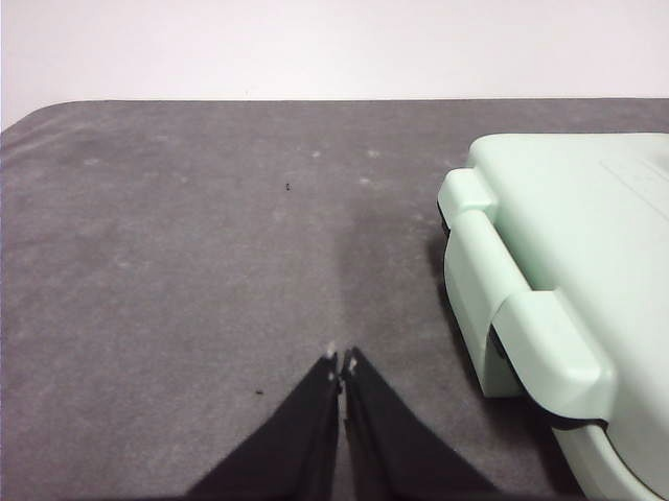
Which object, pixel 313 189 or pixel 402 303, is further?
pixel 313 189

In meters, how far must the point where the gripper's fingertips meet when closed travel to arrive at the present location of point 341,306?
0.18

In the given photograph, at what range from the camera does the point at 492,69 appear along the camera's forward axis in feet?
2.21

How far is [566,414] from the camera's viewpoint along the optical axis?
0.568 ft

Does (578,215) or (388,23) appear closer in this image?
(578,215)

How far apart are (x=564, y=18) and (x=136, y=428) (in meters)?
0.70

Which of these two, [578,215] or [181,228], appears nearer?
[578,215]

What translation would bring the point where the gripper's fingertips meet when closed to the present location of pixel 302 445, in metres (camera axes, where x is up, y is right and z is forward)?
(-0.002, -0.007, -0.046)

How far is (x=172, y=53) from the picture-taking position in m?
0.64

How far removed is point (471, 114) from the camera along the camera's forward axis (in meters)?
0.64

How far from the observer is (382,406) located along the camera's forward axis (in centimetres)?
8.9

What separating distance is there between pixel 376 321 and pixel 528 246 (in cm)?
10.6

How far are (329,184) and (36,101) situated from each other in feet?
1.56

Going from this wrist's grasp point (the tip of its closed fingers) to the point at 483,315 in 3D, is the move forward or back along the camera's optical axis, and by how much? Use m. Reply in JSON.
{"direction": "forward", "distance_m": 0.102}

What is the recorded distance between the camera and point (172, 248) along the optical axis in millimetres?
360

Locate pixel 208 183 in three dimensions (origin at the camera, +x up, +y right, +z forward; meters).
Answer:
(0.065, -0.128, 0.453)

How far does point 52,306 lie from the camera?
304mm

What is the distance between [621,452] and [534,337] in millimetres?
46

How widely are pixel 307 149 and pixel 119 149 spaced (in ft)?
0.67

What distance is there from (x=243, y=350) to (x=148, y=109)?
486 millimetres

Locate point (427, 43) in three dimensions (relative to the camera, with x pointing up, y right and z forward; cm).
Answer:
(28.3, 11.5, 64.9)

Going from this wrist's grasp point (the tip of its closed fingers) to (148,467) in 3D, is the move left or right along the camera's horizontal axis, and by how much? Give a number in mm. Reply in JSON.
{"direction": "left", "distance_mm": 88}

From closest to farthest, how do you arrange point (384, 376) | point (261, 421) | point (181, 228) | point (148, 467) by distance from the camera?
point (148, 467)
point (261, 421)
point (384, 376)
point (181, 228)

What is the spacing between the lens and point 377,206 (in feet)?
1.39

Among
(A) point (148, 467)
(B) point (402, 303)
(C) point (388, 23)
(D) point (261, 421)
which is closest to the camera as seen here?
(A) point (148, 467)

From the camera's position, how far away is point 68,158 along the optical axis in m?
0.50

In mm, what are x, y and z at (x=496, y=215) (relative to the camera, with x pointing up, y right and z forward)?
(20, 86, 266)
